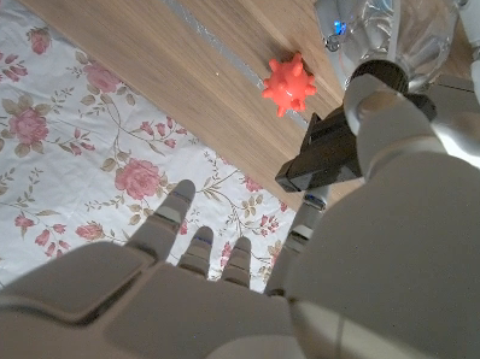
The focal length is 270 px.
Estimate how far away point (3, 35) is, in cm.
46.3
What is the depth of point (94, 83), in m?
0.529
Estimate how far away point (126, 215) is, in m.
0.545
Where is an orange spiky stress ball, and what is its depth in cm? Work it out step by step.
Pixel: (291, 86)
Edge pixels: (262, 92), (313, 77)
Apparent size = sqrt((313 - 262)^2 + (92 - 77)^2) = 53 px
True size: about 6.6 cm
Depth = focal length * true size / apparent size = 270 * 6.6 / 53 = 33.6 cm
